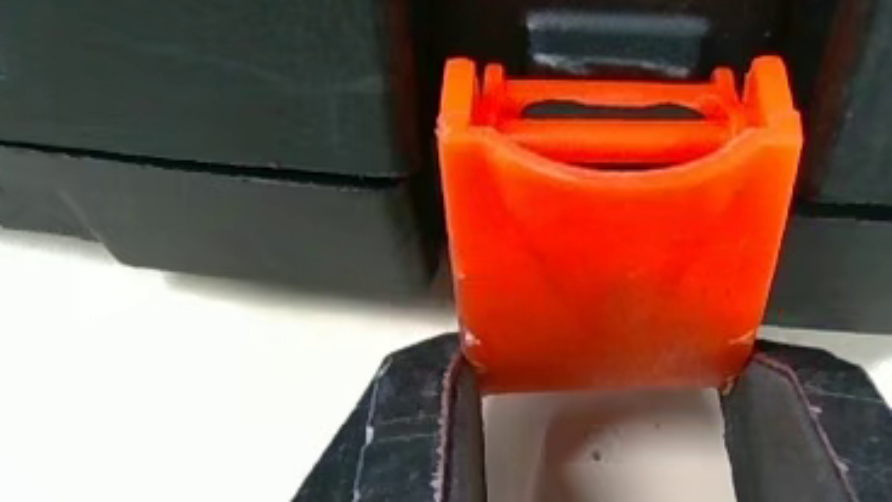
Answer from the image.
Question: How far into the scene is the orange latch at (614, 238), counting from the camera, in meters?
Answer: Approximately 0.081 m.

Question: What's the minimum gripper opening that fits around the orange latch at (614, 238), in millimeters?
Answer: Approximately 29 mm.

